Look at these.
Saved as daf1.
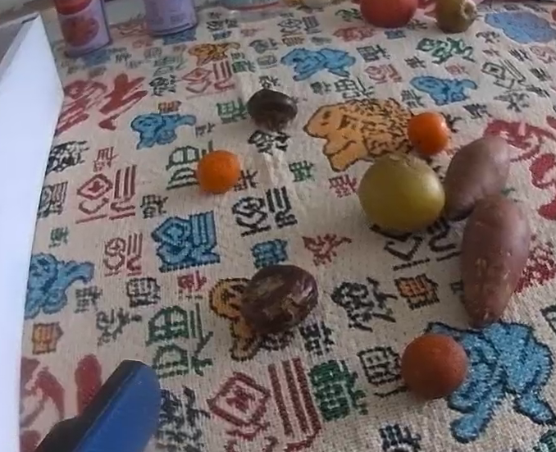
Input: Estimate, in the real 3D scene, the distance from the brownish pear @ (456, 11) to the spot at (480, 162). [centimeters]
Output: I'd say 29.4 cm.
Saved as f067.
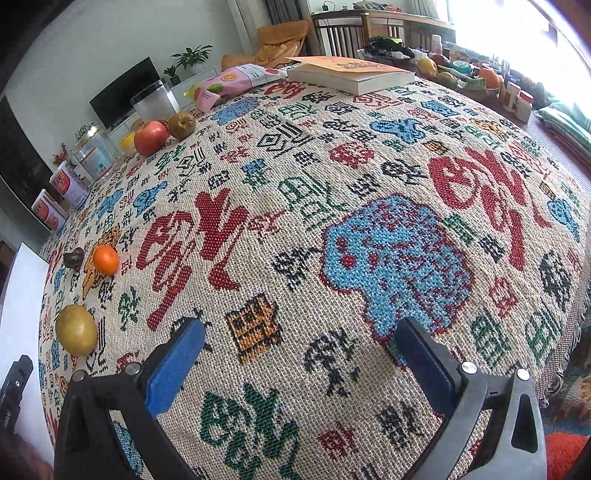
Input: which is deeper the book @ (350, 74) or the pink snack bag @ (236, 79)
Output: The pink snack bag lies farther out.
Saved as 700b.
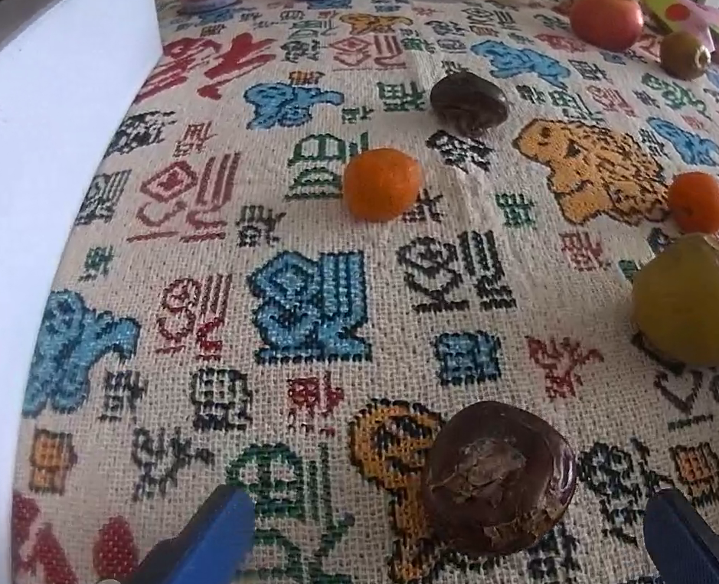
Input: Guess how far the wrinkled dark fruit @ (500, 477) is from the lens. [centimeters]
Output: Approximately 10.7 cm.
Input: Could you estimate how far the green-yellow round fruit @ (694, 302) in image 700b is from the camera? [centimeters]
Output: It's 12.7 cm away.
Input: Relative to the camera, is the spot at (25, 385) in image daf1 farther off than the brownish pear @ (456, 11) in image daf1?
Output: no
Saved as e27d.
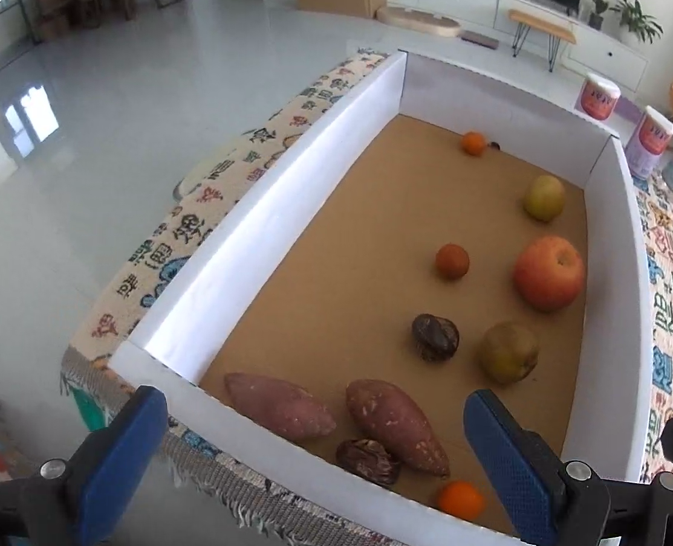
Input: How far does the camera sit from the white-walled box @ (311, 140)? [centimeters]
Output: I'd estimate 29.6 cm.
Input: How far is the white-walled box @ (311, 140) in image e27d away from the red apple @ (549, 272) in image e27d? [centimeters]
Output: Best guess: 23.3 cm.
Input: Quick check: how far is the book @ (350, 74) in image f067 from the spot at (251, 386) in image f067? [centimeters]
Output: Close to 38.2 cm.
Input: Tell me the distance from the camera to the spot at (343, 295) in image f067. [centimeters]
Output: Approximately 12.5 cm.
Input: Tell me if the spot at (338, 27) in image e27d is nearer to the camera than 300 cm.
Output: yes
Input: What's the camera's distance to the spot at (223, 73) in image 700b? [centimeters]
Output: That's 29.7 cm.
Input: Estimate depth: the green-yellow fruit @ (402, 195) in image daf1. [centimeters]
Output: I'd say 29.1 cm.
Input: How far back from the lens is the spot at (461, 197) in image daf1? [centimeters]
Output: Close to 29.8 cm.
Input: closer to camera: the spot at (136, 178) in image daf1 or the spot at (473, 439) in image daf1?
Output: the spot at (473, 439) in image daf1
